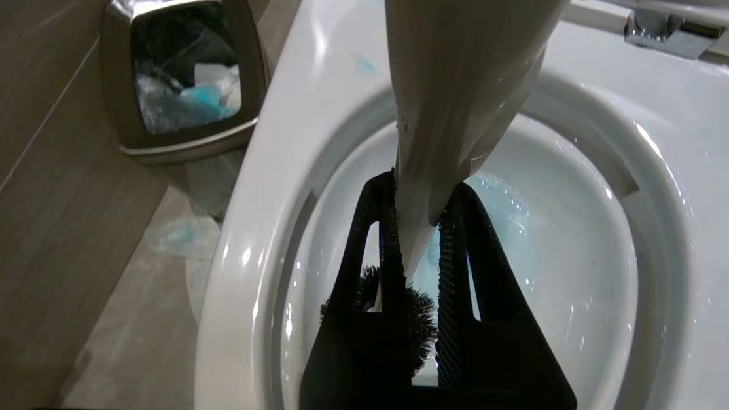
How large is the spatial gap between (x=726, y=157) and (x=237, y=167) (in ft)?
1.60

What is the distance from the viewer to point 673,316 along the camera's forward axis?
290mm

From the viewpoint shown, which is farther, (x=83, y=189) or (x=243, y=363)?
(x=83, y=189)

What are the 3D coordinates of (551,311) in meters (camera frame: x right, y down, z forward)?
(0.180, 0.102, 0.398)

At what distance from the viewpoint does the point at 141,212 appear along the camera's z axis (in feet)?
2.40

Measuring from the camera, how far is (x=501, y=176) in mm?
443

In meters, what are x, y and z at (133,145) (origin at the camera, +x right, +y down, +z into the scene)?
(-0.252, -0.065, 0.463)

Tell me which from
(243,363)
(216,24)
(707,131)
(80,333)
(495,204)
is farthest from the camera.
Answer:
(80,333)

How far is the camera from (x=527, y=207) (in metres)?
0.44

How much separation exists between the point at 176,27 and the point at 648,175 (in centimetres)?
56.5

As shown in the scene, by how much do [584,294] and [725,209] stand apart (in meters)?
0.13

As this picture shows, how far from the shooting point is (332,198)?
379 mm

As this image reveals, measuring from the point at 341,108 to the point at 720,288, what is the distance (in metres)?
0.30

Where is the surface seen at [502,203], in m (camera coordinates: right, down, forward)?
(0.153, -0.002, 0.461)

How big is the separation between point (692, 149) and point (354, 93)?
10.28 inches

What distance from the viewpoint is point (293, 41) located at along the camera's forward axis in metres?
0.35

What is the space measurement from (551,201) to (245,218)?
0.29 meters

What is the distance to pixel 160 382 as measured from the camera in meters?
0.67

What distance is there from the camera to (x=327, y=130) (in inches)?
12.90

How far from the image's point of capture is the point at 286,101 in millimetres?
335

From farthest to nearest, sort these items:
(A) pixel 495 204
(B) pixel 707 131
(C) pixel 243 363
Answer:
(A) pixel 495 204, (B) pixel 707 131, (C) pixel 243 363

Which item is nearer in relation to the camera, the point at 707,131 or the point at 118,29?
the point at 707,131

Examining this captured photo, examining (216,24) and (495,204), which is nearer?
(495,204)
